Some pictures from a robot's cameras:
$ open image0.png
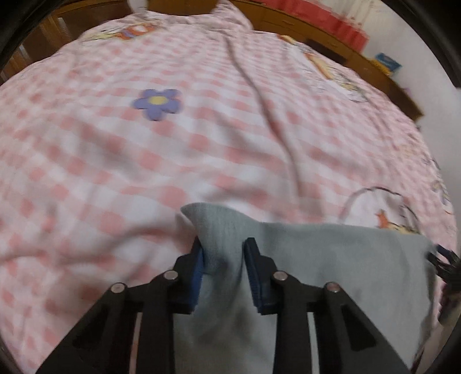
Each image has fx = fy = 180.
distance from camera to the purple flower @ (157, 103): 5.7 inches
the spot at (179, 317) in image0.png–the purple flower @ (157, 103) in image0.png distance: 7.1 inches
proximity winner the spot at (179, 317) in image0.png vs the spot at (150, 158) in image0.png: the spot at (179, 317) in image0.png
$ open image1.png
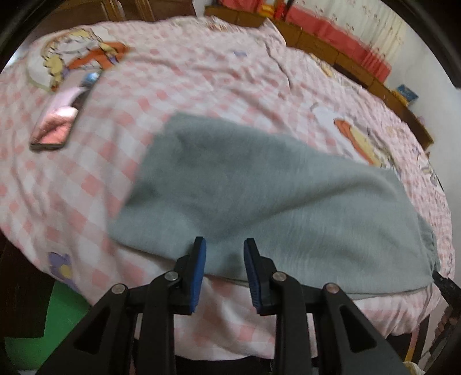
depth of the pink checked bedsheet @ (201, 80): 10.1 inches
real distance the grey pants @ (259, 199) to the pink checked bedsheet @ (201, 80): 9.5 inches
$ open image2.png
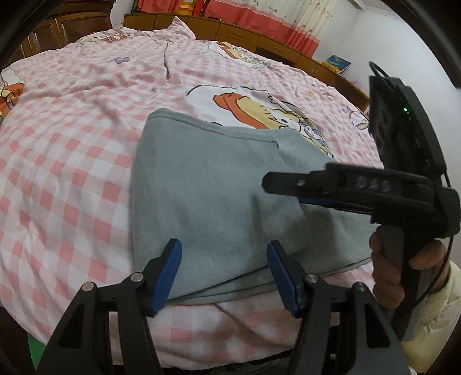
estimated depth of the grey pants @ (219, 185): 5.9 inches
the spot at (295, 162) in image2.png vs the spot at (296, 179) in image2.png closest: the spot at (296, 179) in image2.png
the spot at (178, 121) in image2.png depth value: 6.1 inches
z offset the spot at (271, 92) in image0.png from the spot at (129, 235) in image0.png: 3.4 inches
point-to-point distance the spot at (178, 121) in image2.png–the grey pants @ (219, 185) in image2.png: 2.9 inches
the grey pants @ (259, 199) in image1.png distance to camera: 5.6 inches
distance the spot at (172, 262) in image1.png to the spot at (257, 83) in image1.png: 14.4 inches
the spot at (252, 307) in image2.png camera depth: 4.9 inches
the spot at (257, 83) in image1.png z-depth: 12.3 inches
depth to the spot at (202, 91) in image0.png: 6.8 inches
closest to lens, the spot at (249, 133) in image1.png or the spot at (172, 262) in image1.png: the spot at (172, 262) in image1.png
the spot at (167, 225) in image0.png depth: 4.7 inches
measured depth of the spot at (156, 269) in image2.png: 3.2 inches
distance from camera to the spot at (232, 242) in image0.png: 4.3 inches
